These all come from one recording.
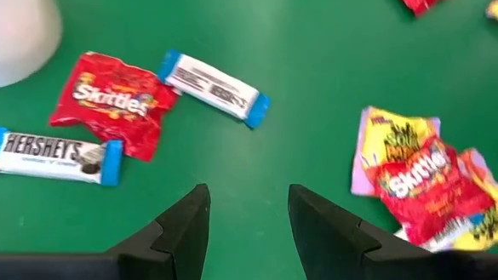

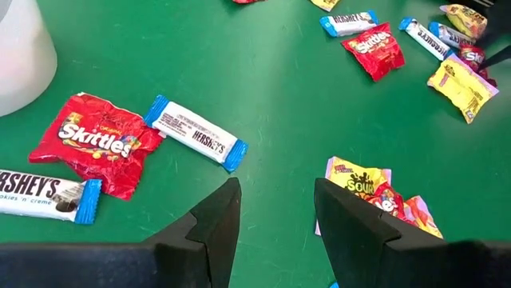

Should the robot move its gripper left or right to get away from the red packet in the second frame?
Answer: right
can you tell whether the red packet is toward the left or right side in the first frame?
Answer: left
